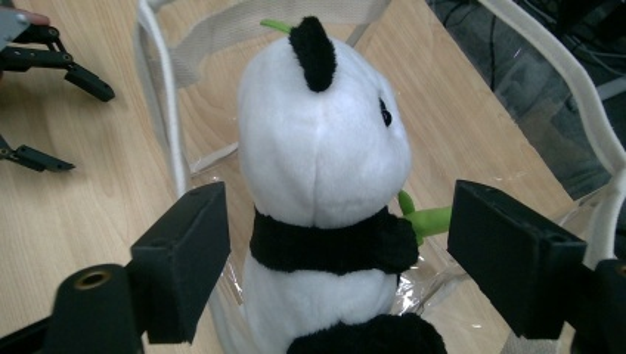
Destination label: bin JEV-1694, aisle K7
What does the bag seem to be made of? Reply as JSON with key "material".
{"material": "clear plastic with fabric trim"}
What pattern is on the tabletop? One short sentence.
The tabletop has a light wood-grain pattern.
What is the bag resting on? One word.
Table
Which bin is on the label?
Bin JEV-1694
Depth reading at the spot at column 349, row 96? No need to be exact. Reply in plain English.
In camera coordinates, the spot at column 349, row 96 has a depth of 15 cm.
